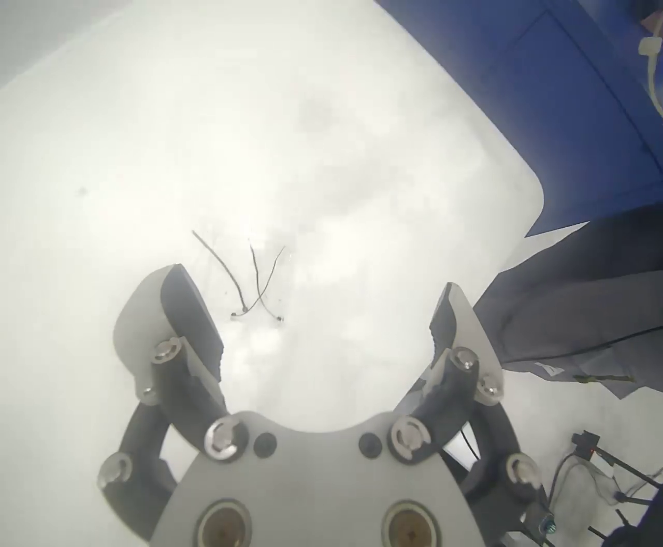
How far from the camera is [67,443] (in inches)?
8.78

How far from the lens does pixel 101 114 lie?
0.26 m

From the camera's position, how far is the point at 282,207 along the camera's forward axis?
0.29m

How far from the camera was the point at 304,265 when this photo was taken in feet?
0.93

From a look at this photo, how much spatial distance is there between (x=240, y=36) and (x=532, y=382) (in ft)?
5.14

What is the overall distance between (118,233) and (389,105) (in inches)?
14.41

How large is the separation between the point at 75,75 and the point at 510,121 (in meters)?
0.61

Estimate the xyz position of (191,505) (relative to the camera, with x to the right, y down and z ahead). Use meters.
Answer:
(-0.027, 0.048, 0.048)

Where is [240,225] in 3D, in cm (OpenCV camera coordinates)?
(-9.1, -5.4, 27.6)

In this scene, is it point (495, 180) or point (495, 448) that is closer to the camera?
point (495, 448)

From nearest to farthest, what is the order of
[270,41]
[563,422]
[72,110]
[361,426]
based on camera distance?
[361,426] < [72,110] < [270,41] < [563,422]

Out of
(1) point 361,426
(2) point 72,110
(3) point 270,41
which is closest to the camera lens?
(1) point 361,426

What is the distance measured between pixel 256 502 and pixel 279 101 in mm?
364

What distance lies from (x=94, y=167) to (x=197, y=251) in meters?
0.14

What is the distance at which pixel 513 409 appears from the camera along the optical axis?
1.05 metres

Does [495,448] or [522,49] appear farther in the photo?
[522,49]

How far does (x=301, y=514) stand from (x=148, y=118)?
0.37 meters

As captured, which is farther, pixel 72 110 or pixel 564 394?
pixel 564 394

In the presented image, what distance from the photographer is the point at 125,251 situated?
25.2cm

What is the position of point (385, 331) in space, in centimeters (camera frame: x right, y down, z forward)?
(7.5, 6.8, 29.3)

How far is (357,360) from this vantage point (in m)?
0.28

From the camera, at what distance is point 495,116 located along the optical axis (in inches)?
15.75

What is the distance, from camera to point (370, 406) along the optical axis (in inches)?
11.06
